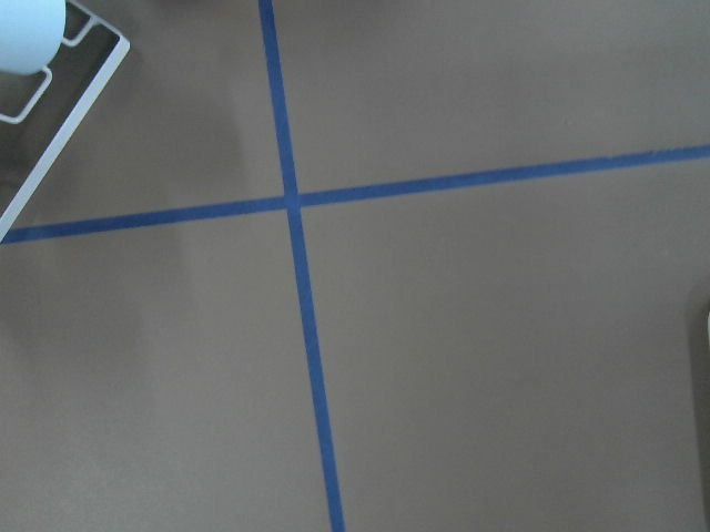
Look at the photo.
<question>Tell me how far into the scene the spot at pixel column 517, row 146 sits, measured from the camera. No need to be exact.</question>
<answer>377 mm.</answer>
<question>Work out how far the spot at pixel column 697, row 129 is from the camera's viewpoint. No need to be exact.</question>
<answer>380 mm.</answer>
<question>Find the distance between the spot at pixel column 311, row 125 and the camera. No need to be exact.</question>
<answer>371 mm.</answer>
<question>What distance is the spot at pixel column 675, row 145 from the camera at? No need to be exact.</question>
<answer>380 mm.</answer>
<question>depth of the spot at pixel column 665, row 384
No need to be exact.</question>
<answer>386 mm.</answer>
